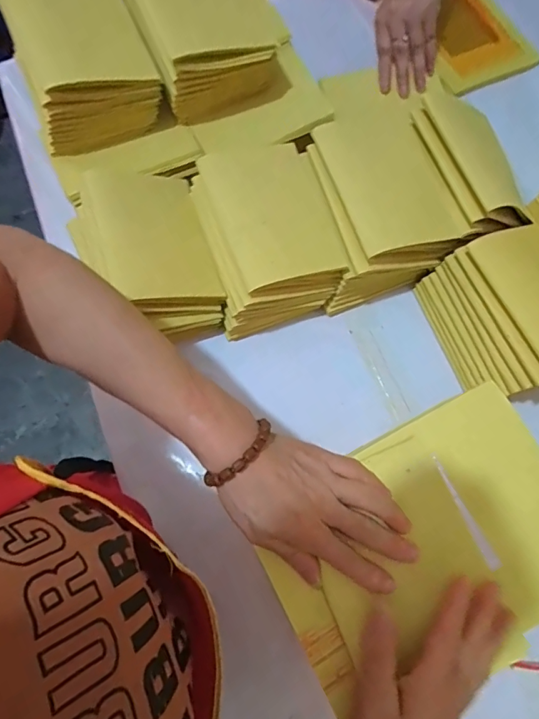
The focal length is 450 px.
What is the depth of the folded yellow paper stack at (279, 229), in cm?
51.5
